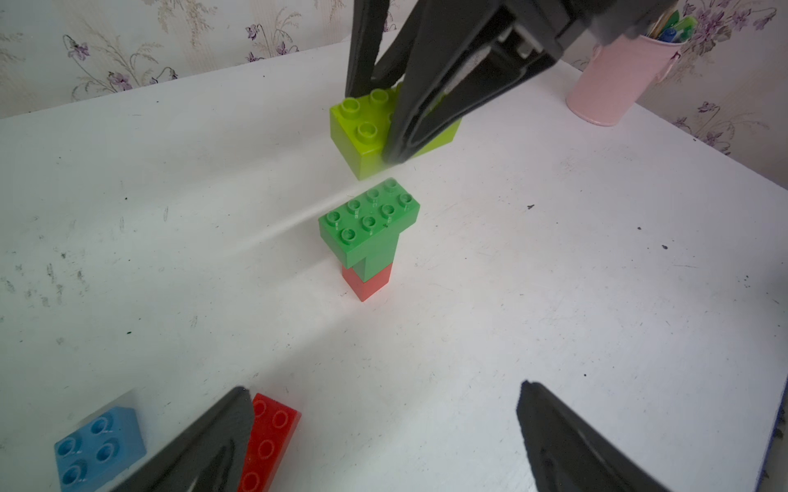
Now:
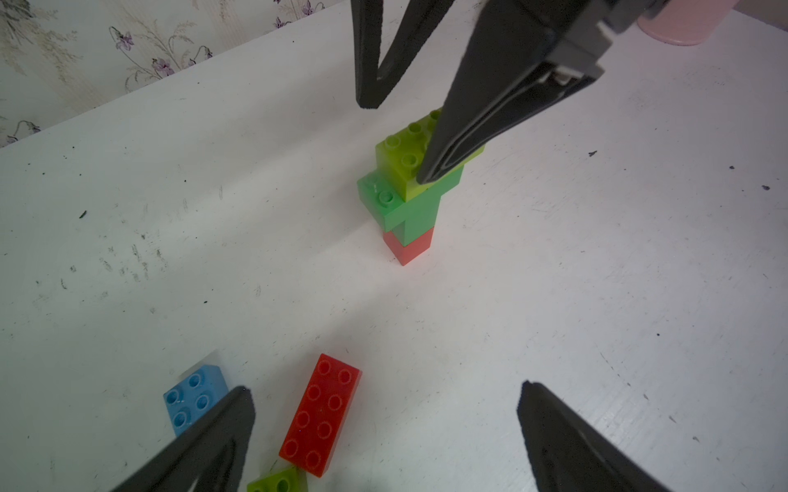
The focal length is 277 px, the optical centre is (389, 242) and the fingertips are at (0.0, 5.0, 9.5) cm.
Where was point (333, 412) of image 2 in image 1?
[263, 461]
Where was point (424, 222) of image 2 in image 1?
[383, 259]
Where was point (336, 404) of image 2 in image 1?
[267, 450]
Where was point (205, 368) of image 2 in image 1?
[115, 411]
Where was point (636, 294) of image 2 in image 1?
[566, 336]
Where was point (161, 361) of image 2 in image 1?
[61, 402]
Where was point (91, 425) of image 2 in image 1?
out of view
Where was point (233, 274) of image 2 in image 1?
[168, 303]
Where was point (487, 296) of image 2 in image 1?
[434, 334]
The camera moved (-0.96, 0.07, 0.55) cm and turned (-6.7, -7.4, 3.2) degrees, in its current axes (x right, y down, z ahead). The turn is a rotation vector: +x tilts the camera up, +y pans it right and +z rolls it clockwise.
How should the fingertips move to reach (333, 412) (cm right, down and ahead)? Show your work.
Match in image 1: (263, 461)
Lens distortion: small, but non-square pixels can throw off triangulation
Estimated depth ≈ 18.9 cm
Right of the camera ≈ -3.8 cm
Down from the camera ≈ 10.9 cm
Offset = (right, down, depth) - fingertips = (-3.8, 10.9, 18.9) - (0.0, 5.0, 9.5) = (-3.8, 5.9, 9.4) cm
If I closed now, would that point be between the fingertips? no
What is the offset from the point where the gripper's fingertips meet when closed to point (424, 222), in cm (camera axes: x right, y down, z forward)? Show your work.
Match in image 1: (383, 259)
Lens distortion: small
Corrected for the turn = (383, 259) rotated by (6.7, 7.4, -3.2) degrees = (419, 226)
Parallax in x = 419 - 424 = -5 px, too small to triangulate
Estimated depth ≈ 20.6 cm
Right of the camera ≈ 2.6 cm
Down from the camera ≈ -1.3 cm
Offset = (right, down, depth) - fingertips = (2.6, -1.3, 20.6) - (0.0, 5.0, 9.5) = (2.6, -6.3, 11.1) cm
If I closed now, would that point be between the fingertips? no
